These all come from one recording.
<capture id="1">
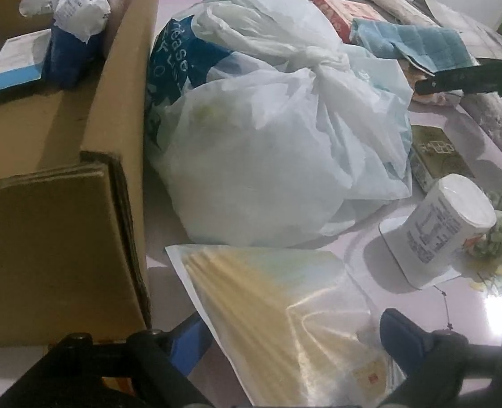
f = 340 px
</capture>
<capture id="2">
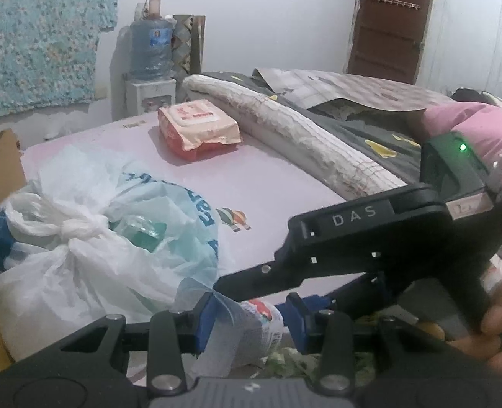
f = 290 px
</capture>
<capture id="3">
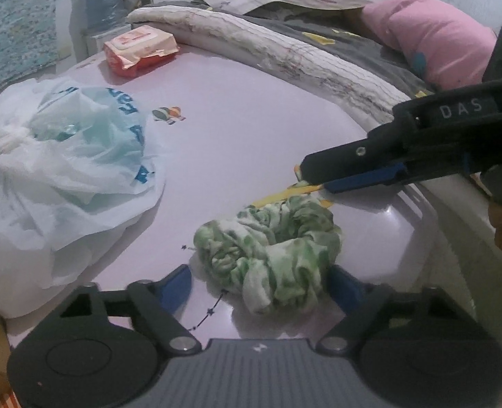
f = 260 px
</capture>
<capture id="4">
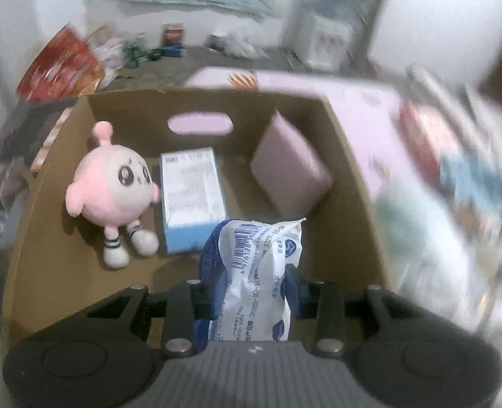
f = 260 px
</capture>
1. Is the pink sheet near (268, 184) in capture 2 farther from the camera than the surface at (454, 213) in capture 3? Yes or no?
yes
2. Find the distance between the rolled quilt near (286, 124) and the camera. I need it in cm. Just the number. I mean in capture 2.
44
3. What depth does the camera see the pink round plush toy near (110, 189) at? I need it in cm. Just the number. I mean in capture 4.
21
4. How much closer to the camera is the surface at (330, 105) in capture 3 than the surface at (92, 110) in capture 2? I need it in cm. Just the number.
131
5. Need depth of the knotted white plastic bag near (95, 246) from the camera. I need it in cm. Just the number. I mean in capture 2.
16
